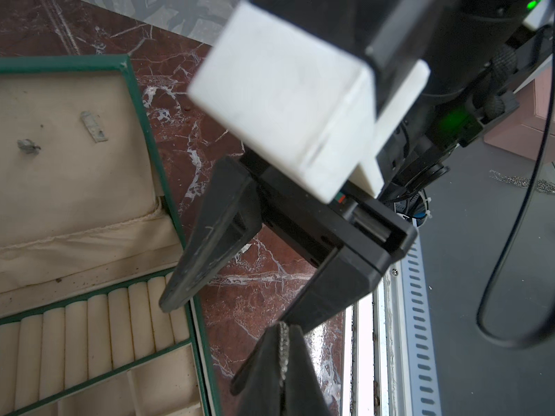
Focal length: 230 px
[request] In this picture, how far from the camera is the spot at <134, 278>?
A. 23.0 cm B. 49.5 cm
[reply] A. 23.0 cm
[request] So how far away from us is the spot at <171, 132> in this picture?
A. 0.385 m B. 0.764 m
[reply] A. 0.385 m
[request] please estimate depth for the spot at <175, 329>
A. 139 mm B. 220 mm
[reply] B. 220 mm
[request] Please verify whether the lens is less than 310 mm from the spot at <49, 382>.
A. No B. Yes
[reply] B. Yes
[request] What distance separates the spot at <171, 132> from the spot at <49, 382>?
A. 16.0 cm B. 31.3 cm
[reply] B. 31.3 cm
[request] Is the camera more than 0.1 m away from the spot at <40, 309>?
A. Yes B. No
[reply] A. Yes
